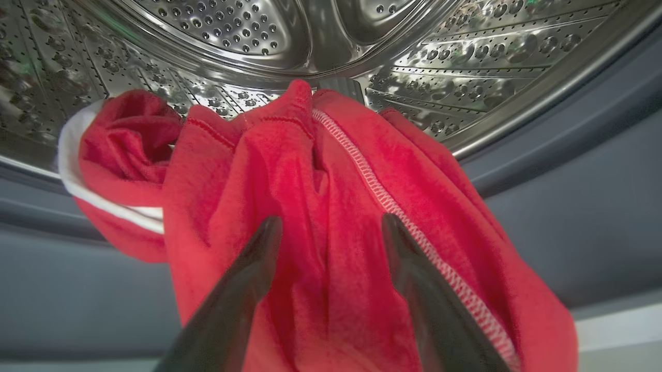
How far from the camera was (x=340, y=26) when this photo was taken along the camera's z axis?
0.303m

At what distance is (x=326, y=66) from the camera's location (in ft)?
1.108

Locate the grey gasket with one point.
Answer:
(569, 206)

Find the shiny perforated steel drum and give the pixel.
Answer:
[258,31]

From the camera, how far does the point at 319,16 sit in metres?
0.292
